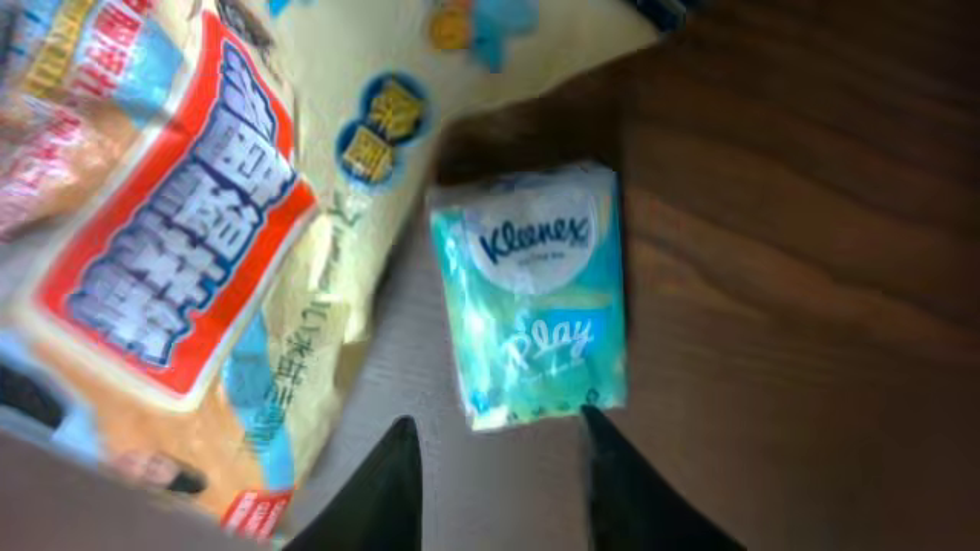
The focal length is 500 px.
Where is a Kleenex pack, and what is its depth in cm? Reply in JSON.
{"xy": [535, 312], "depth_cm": 13.9}
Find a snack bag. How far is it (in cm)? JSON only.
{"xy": [201, 260], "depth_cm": 11.9}
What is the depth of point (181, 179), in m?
0.121
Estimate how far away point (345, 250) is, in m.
0.123
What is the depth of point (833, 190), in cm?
16.0
